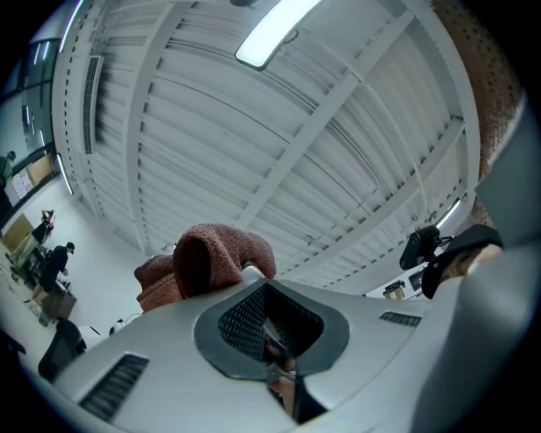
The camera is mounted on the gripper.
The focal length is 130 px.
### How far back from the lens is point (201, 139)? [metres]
1.082 metres

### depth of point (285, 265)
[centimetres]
240.1 centimetres

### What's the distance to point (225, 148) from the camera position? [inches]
44.9 inches

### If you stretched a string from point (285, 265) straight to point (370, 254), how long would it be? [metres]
1.806 metres

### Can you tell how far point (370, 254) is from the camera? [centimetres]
216.4 centimetres

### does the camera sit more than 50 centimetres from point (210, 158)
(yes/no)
Yes

